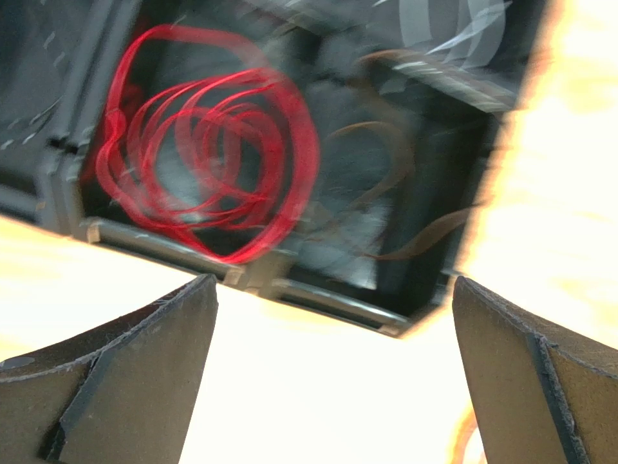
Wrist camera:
Q: Point (501, 414) vs point (165, 169), which is nearer the lens?
A: Point (501, 414).
Q: Is it the case that point (188, 248) lies farther from the camera than point (327, 239)?
A: Nope.
Q: Give me the range from the camera to point (420, 362).
A: 35.3 cm.
Q: Let me know the depth of point (183, 72).
A: 30.6 cm.
Q: Range to point (560, 131)?
A: 35.7 cm.
